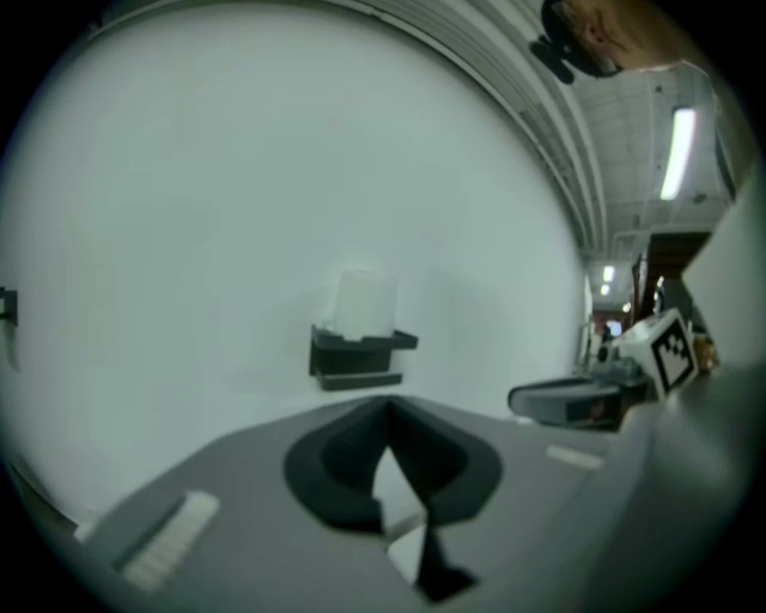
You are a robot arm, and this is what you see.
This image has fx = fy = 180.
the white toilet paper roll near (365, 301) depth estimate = 0.26 meters
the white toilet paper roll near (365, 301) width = 0.09 meters
